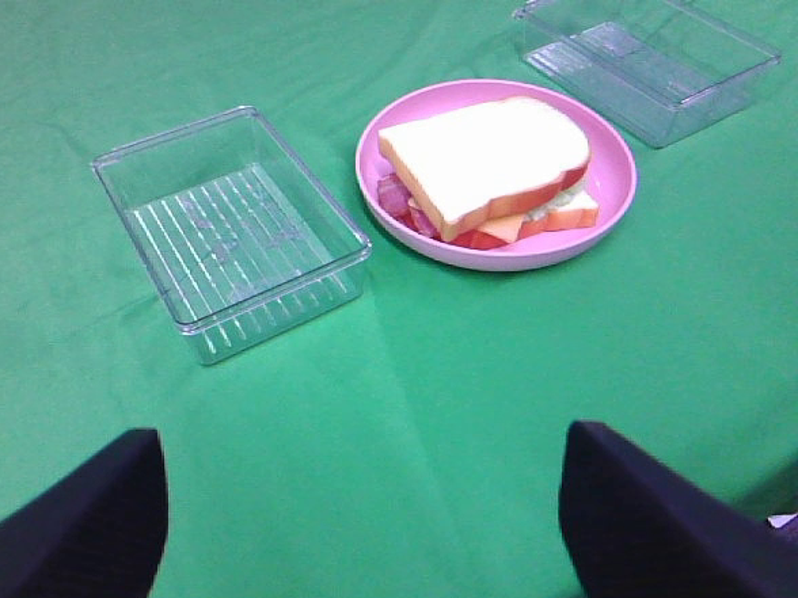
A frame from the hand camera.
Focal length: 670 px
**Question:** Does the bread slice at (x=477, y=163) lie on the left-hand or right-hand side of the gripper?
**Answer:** right

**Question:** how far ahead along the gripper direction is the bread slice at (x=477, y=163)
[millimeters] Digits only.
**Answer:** 392

